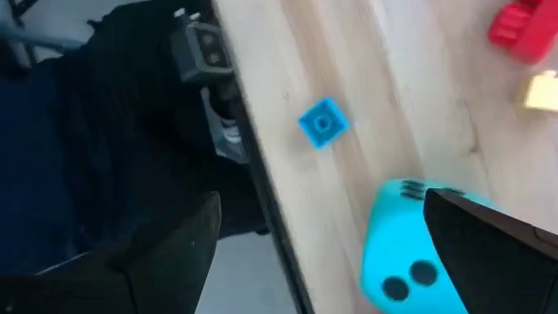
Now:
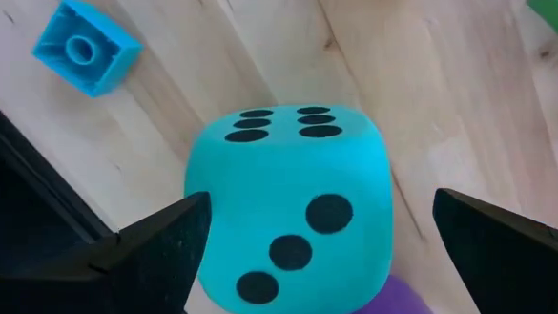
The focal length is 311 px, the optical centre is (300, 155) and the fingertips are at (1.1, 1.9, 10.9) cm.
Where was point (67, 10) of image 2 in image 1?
[324, 103]
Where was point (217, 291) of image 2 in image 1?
[370, 280]
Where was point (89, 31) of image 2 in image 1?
[329, 115]
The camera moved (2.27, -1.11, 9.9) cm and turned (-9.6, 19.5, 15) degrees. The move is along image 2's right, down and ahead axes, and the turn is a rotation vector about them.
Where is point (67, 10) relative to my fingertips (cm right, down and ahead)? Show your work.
Same point in image 1: (324, 103)
Lens distortion: small
Without the rotation = (324, 103) rotated by (9.6, -19.5, -15) degrees = (193, 54)
Shift in x = 193 − 67 = 126 px
Pixels from centre = 193 − 300 = -107 px
Depth = (focal length × move right − pixels from centre × move ahead) ÷ shift = (311 × 2.27 − (-107) × 9.9) ÷ 126 = (705.97 − (-1059.3)) ÷ 126 = 1765.27 ÷ 126 = 14.0 cm
Right of the camera ≈ -10.7 cm
Down from the camera ≈ -6.6 cm
Offset = (right, down, depth) − fingertips = (-10.7, -6.6, 14.0) − (1.1, 1.9, 10.9) = (-11.8, -8.5, 3.1) cm
Between the fingers? no
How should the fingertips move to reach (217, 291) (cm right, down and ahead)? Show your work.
Same point in image 1: (370, 280)
Lens distortion: small
Without the rotation = (370, 280) rotated by (9.6, -19.5, -15) degrees = (284, 213)
Shift in y = 213 − 291 = -78 px
Pixels from centre = 213 − 155 = 58 px
Depth = (focal length × move down − pixels from centre × move ahead) ÷ shift = (311 × (-1.11) − 58 × 9.9) ÷ (-78) = (-345.21 − 574.2) ÷ (-78) = -919.41 ÷ (-78) = 11.8 cm
Right of the camera = (x − centre x) × depth ÷ focal length = (217 − 300) × 11.8 ÷ 311 = -3.1 cm
Down from the camera = (y − centre y) × depth ÷ focal length = (291 − 155) × 11.8 ÷ 311 = 5.2 cm
Offset = (right, down, depth) − fingertips = (-3.1, 5.2, 11.8) − (1.1, 1.9, 10.9) = (-4.2, 3.3, 0.9) cm
Between the fingers? no
